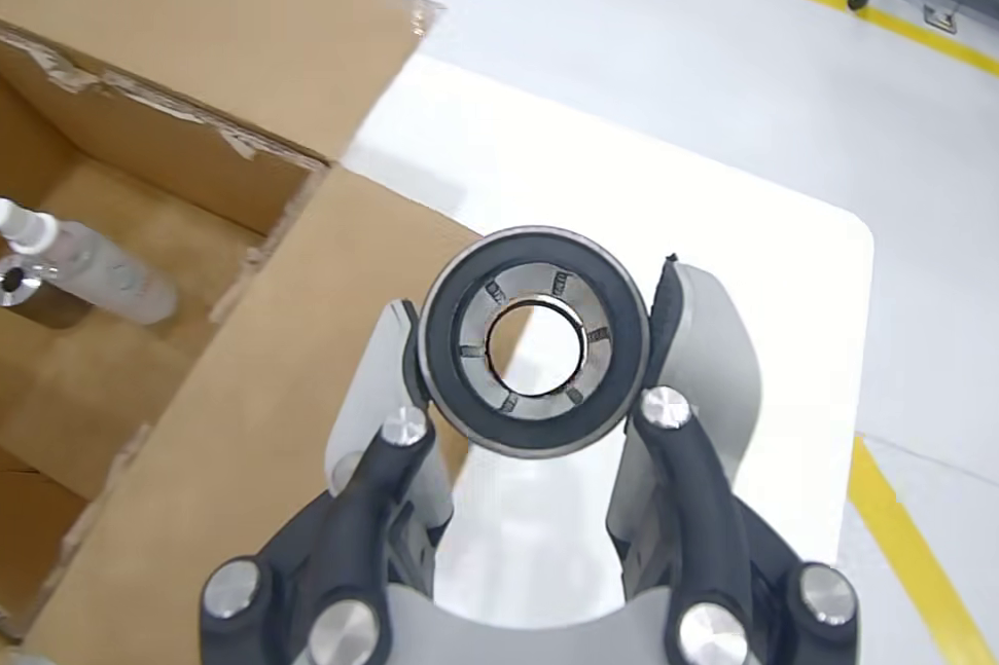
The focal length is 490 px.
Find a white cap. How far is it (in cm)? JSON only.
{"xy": [29, 232], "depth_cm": 24.4}
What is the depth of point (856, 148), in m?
1.31
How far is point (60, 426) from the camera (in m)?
0.32
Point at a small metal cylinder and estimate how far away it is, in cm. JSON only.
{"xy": [15, 286], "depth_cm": 30.4}
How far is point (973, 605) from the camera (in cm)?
82.4
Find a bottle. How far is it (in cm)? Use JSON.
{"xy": [75, 255], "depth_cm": 26.9}
